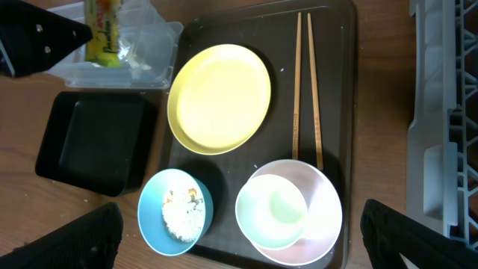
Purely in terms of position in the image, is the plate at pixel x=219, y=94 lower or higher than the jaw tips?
Higher.
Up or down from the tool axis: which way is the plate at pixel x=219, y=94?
Down.
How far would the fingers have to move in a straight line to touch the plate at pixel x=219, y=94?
32.9 cm.
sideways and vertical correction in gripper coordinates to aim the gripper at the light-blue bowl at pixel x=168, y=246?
Left: 10.2 cm, down: 23.0 cm.
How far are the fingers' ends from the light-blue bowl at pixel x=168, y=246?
31.1 cm.
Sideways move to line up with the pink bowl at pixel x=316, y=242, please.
Right: 9.4 cm.
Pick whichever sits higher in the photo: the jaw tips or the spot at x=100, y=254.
The jaw tips.
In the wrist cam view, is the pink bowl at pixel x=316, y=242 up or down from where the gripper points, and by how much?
Down: 16.5 cm.
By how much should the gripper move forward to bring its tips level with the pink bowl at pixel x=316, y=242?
13.6 cm.
